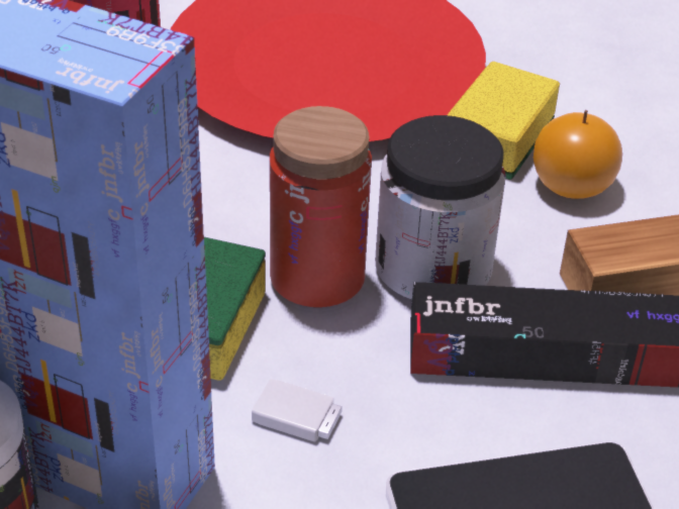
the spot at pixel (x=103, y=449)/the spot at pixel (x=644, y=376) farther from lens: spot at pixel (x=644, y=376)
the spot at pixel (x=325, y=79) or the block near (x=646, y=258) in front: block near (x=646, y=258)
proximity winner the spot at pixel (x=77, y=334) vs the jar near (x=319, y=206): spot at pixel (x=77, y=334)
